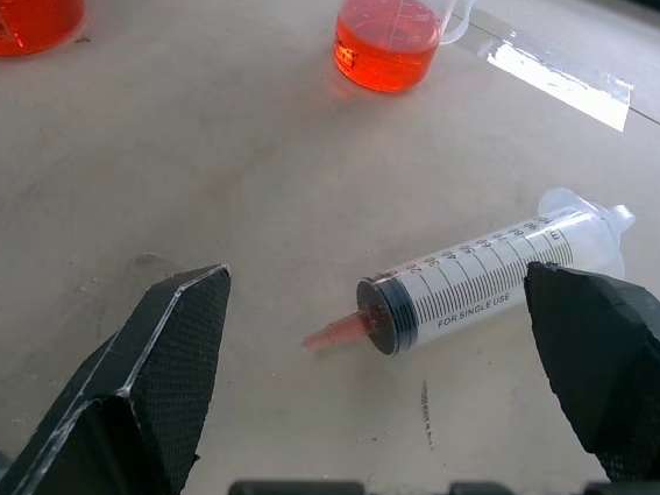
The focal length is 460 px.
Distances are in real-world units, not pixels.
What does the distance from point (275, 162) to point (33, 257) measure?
0.383 ft

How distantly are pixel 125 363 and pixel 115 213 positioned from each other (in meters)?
0.163

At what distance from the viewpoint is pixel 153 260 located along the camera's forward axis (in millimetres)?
198

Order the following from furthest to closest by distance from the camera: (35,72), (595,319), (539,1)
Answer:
(539,1), (35,72), (595,319)

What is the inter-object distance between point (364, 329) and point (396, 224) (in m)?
0.058

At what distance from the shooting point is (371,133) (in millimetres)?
255

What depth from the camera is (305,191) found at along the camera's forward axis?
229mm

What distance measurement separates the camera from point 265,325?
0.189 meters

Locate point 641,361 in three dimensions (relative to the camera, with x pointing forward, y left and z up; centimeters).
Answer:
(6.5, -4.5, -1.6)

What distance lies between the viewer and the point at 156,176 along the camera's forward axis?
0.221 m

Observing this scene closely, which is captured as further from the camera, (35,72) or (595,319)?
(35,72)

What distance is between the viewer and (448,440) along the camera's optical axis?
0.172 metres

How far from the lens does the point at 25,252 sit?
0.631ft

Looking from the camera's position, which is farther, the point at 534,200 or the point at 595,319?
the point at 534,200

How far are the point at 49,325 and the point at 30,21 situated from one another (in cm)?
17.3

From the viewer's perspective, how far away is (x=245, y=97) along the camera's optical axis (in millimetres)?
256

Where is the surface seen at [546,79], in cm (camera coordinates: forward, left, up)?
(31.2, -14.8, 11.4)

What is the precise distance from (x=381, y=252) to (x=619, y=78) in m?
0.247

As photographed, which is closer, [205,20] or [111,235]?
[111,235]

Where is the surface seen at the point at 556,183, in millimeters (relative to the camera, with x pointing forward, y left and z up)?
(255, -127, 36)

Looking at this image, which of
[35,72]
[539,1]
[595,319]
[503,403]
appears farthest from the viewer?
[539,1]

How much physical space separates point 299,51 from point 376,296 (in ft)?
0.580

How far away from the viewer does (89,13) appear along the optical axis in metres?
0.275
